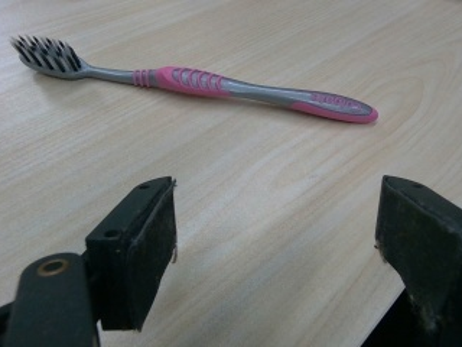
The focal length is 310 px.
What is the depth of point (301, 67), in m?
0.189
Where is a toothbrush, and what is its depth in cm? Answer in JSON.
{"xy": [223, 86], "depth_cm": 15.9}
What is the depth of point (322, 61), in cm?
19.5
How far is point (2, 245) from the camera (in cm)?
11.4
